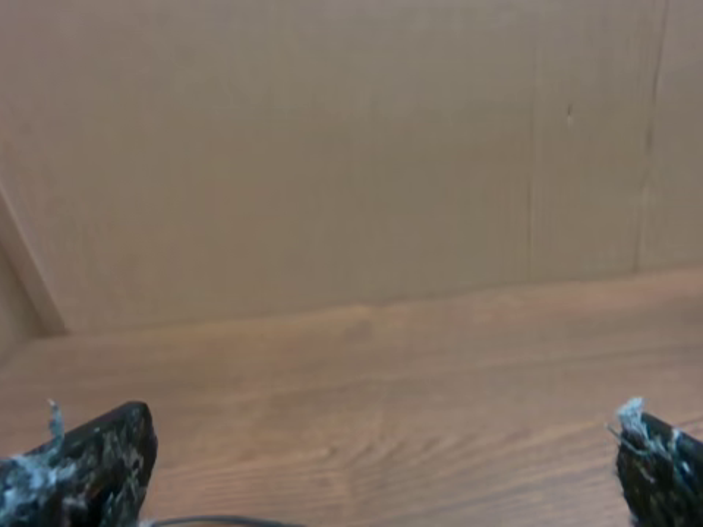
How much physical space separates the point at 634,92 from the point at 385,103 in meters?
0.291

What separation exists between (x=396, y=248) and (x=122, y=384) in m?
0.380

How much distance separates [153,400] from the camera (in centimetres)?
56.7

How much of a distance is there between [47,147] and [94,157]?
0.056 meters

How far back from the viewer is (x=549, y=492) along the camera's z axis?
0.364m

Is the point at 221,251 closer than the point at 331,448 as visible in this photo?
No

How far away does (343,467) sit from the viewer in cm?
42.9

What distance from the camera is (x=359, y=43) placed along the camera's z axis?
52.8cm

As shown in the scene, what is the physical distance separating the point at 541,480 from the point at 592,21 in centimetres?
47.2

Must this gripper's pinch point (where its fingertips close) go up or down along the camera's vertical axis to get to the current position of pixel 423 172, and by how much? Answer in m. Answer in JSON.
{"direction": "up", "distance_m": 0.148}

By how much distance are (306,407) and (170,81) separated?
39.9cm

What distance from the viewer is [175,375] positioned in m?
0.603

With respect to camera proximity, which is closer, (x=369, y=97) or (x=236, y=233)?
(x=369, y=97)

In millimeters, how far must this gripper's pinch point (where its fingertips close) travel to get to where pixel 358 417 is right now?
403

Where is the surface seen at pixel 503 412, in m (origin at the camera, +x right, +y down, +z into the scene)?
(0.147, 0.144, 0.448)

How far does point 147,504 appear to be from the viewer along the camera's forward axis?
1.431ft

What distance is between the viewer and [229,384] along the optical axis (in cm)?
56.8

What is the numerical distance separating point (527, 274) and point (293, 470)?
396mm

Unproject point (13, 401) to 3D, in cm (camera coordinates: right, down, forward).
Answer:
(-41.2, 17.0, 61.7)

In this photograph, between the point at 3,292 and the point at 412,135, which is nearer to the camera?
the point at 412,135

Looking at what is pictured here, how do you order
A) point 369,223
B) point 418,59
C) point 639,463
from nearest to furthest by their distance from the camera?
point 639,463
point 418,59
point 369,223

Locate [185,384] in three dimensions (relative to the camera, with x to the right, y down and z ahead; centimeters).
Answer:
(-19.6, 14.4, 58.4)

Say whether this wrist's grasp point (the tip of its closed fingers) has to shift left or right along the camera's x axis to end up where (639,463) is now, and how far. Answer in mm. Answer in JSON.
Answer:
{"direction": "right", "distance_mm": 46}

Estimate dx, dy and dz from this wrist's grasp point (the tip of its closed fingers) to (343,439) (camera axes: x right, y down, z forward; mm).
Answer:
(-15, 135, 362)

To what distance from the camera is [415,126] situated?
1.846 feet

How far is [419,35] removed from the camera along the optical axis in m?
0.519

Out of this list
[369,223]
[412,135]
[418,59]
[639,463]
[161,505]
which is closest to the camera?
[639,463]
